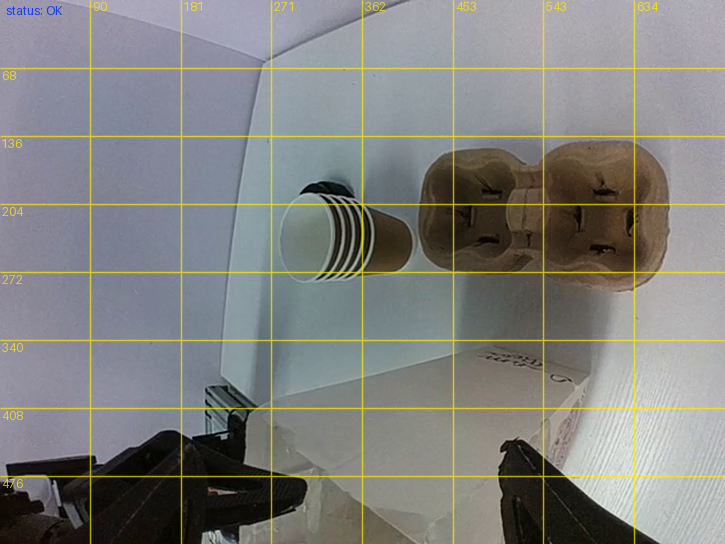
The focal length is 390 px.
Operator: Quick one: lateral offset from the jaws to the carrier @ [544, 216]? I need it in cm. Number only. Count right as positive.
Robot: +14
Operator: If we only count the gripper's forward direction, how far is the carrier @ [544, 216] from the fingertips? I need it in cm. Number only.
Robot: 19
